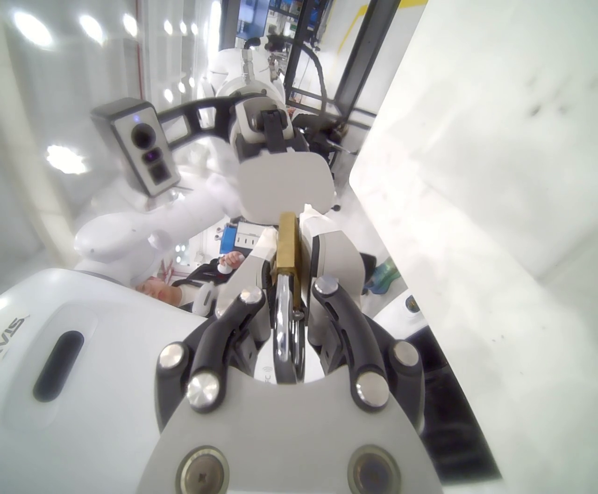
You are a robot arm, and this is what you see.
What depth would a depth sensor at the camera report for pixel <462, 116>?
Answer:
Approximately 0.269 metres
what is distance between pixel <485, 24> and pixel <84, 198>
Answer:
Approximately 5.337 metres
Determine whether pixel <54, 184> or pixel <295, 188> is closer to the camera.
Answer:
Pixel <295, 188>
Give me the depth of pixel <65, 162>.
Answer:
Approximately 3.269 metres
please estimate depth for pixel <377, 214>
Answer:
Approximately 0.426 metres
